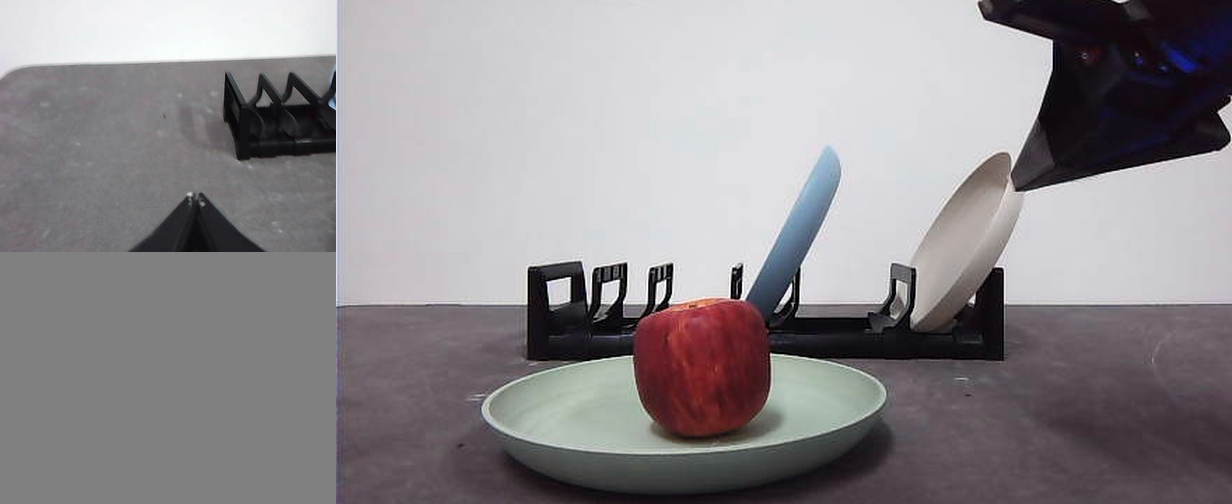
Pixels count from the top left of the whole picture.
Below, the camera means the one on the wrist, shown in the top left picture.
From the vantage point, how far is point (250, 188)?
369 millimetres

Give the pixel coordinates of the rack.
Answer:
(283,119)

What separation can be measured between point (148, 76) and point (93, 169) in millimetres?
327

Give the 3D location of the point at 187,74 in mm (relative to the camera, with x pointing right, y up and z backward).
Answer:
(42, 110, -698)

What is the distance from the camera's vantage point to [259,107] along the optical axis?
51.1 centimetres

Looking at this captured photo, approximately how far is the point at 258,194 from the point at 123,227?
15.2 cm

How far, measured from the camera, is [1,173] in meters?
0.421

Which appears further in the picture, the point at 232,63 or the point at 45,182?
the point at 232,63

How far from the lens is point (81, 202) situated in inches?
14.38

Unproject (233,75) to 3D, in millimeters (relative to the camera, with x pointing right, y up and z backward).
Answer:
(139, 107, -686)

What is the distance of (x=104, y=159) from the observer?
17.14 inches

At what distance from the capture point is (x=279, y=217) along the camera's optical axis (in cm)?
32.8

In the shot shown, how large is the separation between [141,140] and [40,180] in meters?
0.140

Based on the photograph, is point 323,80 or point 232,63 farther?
point 232,63

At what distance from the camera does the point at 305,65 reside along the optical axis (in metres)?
0.719

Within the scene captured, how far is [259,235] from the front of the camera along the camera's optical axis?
0.309 metres

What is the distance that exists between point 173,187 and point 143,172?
50 mm

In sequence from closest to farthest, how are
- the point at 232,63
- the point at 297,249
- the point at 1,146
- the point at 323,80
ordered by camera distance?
the point at 297,249 < the point at 1,146 < the point at 323,80 < the point at 232,63
